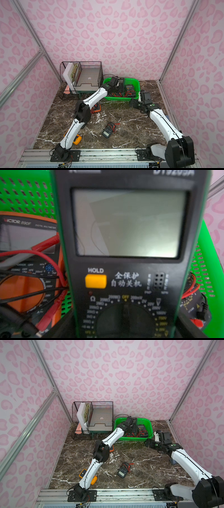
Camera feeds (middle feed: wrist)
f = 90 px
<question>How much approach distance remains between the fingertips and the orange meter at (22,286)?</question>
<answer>1.6 centimetres.</answer>
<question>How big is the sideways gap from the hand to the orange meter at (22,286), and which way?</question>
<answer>11.4 centimetres to the left.</answer>
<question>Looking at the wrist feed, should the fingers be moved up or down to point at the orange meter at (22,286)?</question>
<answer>Up.</answer>
